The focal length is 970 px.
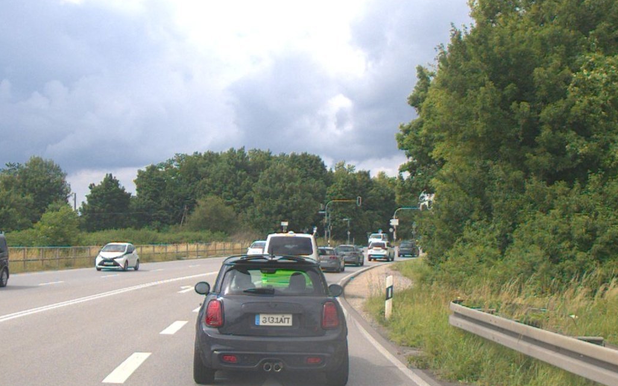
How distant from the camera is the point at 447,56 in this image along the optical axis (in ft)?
102

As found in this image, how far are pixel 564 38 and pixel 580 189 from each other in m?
4.54

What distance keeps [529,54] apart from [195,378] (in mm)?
19113

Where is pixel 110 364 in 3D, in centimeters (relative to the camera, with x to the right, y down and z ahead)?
(-256, 211, 1229)

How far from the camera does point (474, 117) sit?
28.5 m

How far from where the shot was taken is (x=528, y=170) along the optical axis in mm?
29017

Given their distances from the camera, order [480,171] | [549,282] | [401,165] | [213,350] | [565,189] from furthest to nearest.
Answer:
[401,165], [480,171], [565,189], [549,282], [213,350]

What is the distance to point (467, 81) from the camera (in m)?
30.5

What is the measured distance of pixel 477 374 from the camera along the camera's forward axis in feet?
38.1

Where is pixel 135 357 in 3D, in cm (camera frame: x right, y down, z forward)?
(-238, 216, 1317)

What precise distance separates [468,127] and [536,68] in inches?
94.0

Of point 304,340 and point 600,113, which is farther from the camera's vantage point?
point 600,113

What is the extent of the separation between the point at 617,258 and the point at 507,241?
4.57 meters

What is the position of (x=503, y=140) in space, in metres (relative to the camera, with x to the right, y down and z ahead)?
(5.38, -1.39, 27.87)

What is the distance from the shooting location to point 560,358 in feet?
30.4

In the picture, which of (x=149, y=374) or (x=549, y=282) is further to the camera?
(x=549, y=282)

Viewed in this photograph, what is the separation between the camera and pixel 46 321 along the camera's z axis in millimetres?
18837

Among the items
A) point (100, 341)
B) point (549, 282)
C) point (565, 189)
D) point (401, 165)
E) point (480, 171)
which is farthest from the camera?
point (401, 165)

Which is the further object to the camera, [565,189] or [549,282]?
[565,189]

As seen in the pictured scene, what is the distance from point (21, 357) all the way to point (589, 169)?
19008 millimetres

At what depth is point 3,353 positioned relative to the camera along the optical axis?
43.6 feet

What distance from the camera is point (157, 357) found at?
521 inches

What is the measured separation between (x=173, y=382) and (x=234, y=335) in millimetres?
1289
